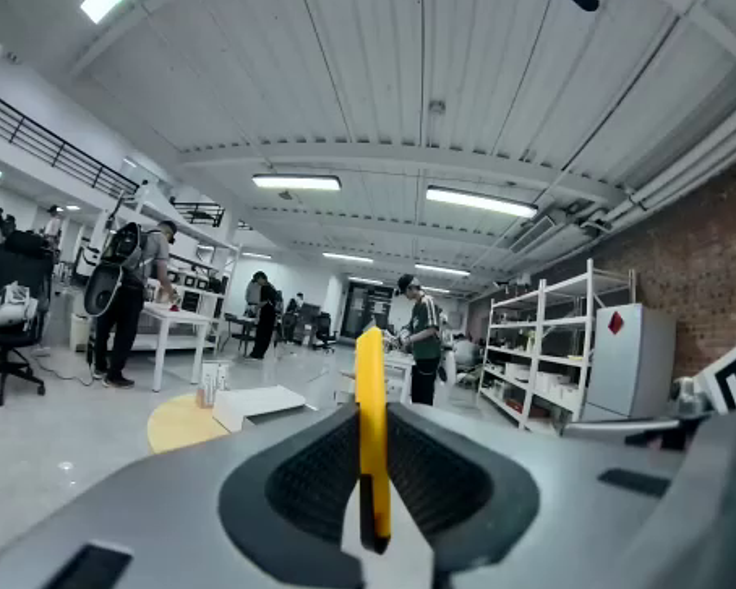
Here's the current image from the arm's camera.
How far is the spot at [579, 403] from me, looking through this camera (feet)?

Somewhere near 6 feet.

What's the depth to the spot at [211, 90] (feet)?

It's roughly 6 feet from the lens.

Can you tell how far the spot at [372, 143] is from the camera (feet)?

It's roughly 8 feet from the lens.

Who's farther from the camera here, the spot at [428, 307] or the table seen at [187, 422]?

The spot at [428, 307].

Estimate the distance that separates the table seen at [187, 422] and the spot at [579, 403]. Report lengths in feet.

Around 9 feet, point to point.

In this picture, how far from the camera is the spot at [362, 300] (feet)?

The depth is 19 feet.

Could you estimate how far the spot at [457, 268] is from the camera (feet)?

The camera is 17 feet from the spot at [457, 268].

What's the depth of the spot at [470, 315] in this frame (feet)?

18 feet, roughly.

